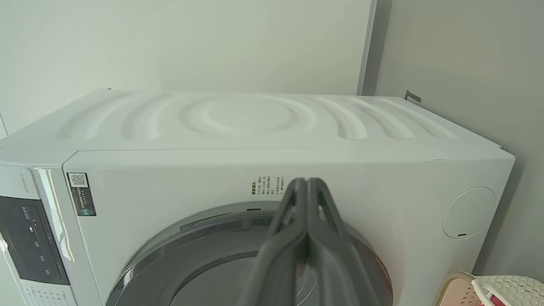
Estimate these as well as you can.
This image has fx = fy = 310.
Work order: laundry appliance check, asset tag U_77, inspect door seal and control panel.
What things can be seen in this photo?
A white front-loading washing machine, a dark gripper, pale perforated basket-like items and plain walls or panels are in view.
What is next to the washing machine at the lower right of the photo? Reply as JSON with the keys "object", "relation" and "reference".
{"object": "pale perforated basket-like items", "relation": "next to", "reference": "washing machine"}
From where this photo was taken, how far away is the machine near x=271, y=140 (meters)? Digits only.
0.410
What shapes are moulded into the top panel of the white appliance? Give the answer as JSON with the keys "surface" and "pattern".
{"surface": "top panel", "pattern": "raised rounded rings in the middle with curved ridges on both sides"}
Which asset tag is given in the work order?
U_77
